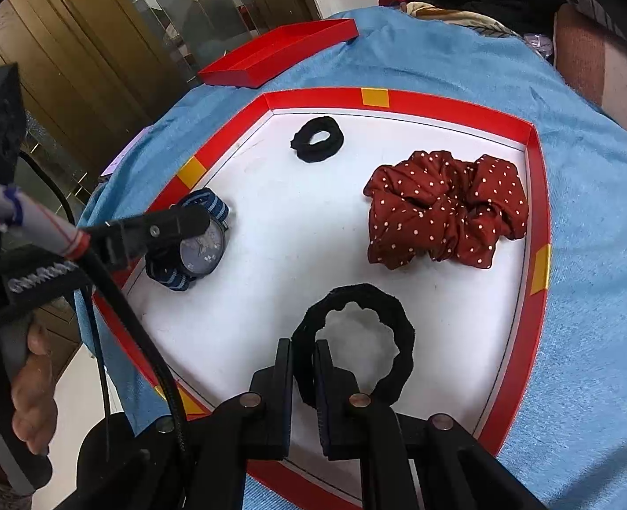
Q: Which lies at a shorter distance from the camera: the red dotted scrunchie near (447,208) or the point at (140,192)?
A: The red dotted scrunchie near (447,208).
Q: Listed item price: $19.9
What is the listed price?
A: The listed price is $19.9.
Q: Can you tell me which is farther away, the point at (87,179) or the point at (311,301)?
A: The point at (87,179).
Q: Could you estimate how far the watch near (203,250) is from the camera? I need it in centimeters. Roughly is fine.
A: 16 centimeters.
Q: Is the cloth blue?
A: Yes, it's blue
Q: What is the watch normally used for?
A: Telling the time
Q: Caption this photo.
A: A black gripper reaches for a dark ring on a red-rimmed white tray holding a few accessories.
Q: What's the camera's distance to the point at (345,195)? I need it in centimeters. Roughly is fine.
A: 17 centimeters.
